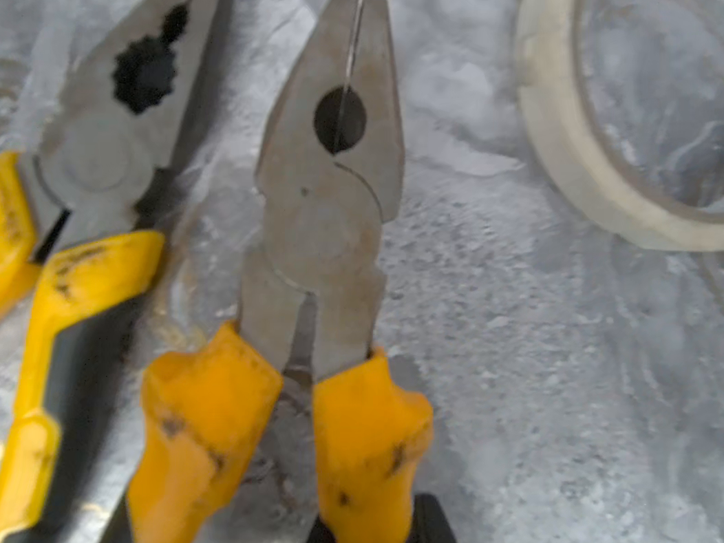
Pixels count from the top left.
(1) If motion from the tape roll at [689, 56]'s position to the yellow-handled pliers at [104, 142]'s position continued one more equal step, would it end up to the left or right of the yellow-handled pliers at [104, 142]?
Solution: Left.
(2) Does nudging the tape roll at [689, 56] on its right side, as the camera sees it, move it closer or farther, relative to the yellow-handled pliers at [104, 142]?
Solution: Closer.
